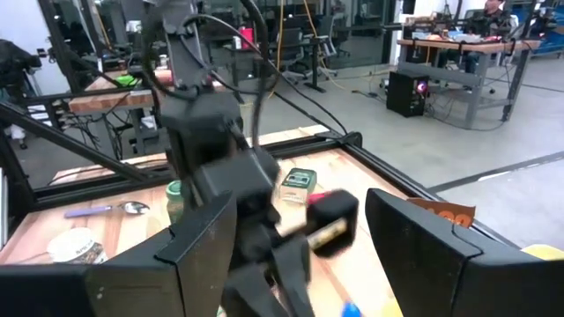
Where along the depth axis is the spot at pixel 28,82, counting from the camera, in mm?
1647 mm, roughly.

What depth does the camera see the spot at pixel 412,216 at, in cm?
Roughly 8.4 cm from the viewpoint.

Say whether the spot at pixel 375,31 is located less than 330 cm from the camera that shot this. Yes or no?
no

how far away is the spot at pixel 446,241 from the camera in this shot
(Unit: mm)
It's roughly 69 mm from the lens.

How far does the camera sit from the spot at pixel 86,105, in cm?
I'd estimate 143.1 cm.

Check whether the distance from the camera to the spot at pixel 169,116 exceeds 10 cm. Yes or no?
yes

